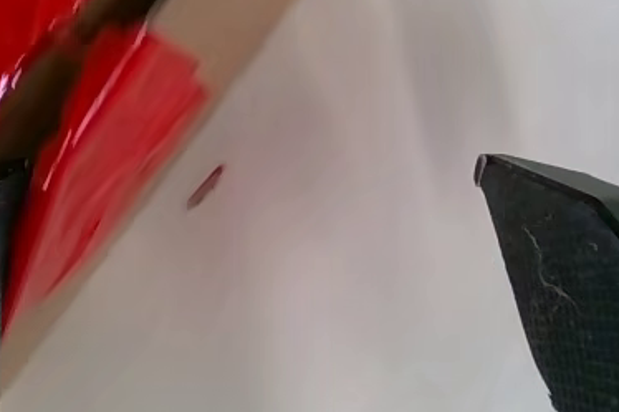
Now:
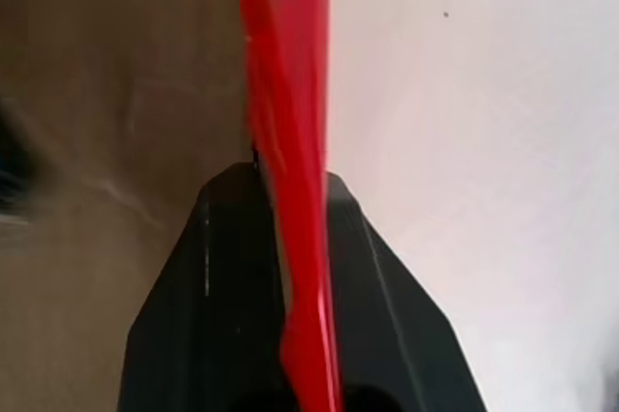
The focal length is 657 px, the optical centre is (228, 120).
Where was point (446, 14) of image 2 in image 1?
out of view
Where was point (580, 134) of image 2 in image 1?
out of view
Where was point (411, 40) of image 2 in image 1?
out of view
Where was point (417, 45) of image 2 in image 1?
out of view
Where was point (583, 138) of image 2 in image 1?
out of view
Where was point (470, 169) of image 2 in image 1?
out of view
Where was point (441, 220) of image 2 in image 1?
out of view
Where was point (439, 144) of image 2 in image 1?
out of view
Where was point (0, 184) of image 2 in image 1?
on the gripper
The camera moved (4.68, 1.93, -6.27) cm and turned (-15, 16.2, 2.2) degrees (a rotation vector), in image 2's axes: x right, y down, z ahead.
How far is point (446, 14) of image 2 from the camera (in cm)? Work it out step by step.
In image 1: out of view, so can't triangulate
Depth ≈ 18.2 cm
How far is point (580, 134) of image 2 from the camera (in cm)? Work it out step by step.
In image 1: out of view, so can't triangulate
Depth ≈ 17.7 cm
